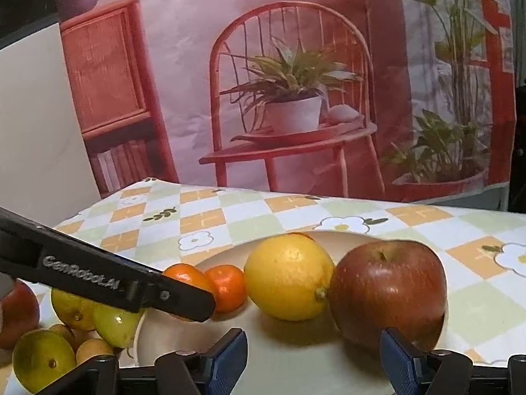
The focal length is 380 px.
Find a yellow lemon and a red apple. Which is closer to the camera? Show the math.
Yellow lemon: at (287, 271), depth ≈ 21.7 cm
Red apple: at (385, 282), depth ≈ 18.5 cm
Compare the depths: 18.5 < 21.7
Closer to the camera: red apple
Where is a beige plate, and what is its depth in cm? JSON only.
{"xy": [304, 382], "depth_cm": 20.0}
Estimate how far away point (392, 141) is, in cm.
98.4
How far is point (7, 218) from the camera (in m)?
0.103
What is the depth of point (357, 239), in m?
0.294
